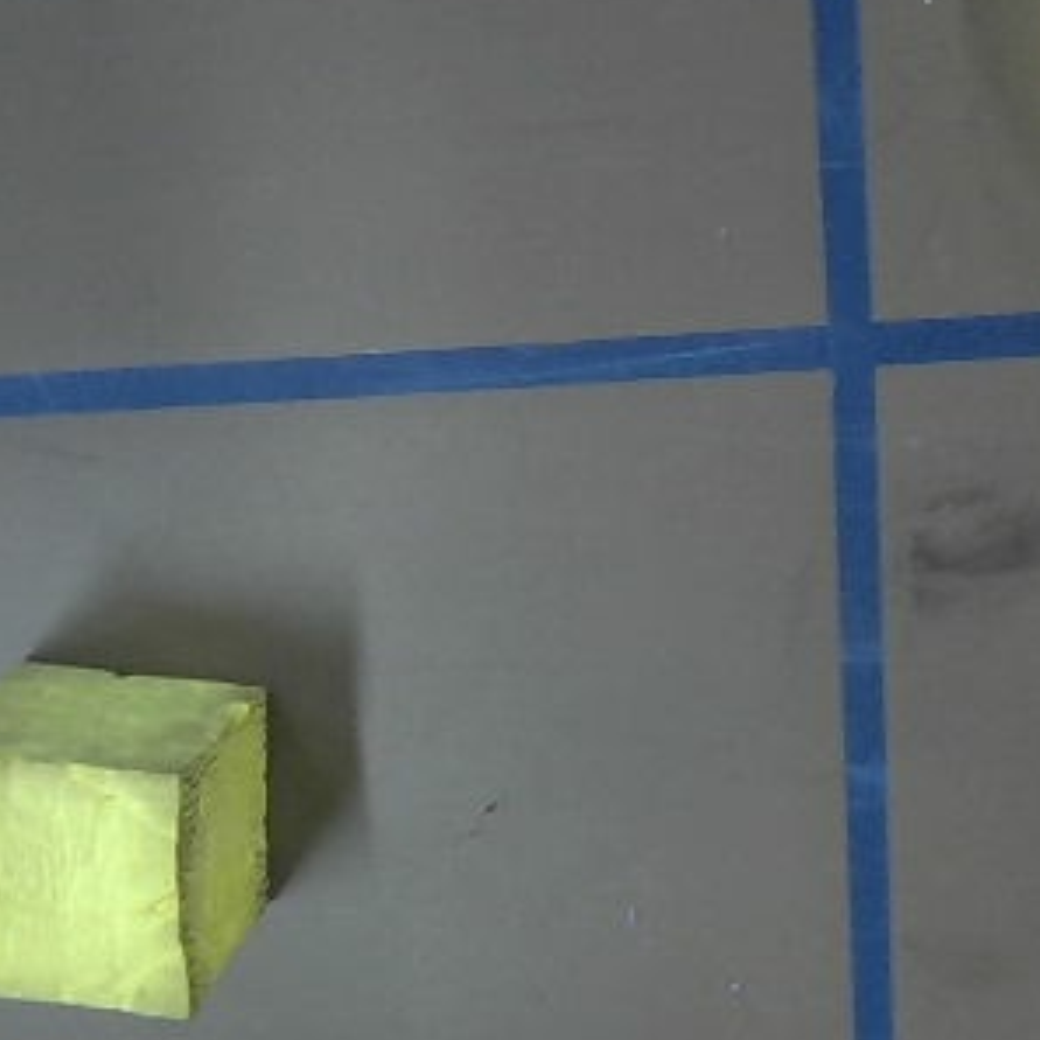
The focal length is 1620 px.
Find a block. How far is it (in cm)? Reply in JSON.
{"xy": [89, 803], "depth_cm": 34.7}
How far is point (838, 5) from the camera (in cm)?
34.6
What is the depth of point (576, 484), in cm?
37.9
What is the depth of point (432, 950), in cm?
41.6
